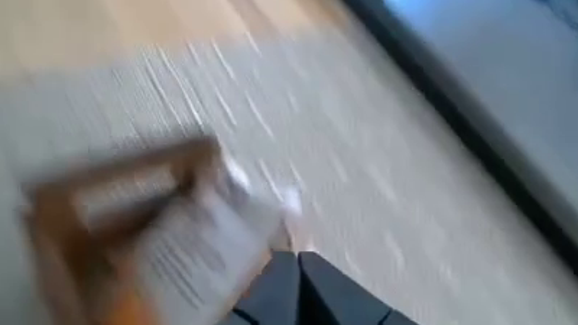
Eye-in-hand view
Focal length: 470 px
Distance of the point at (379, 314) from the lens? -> around 0.075 meters
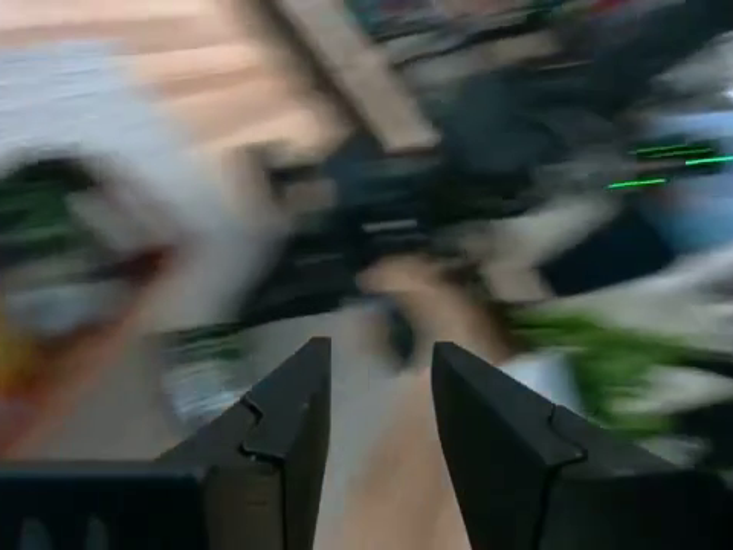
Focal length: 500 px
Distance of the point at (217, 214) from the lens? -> around 0.347 meters
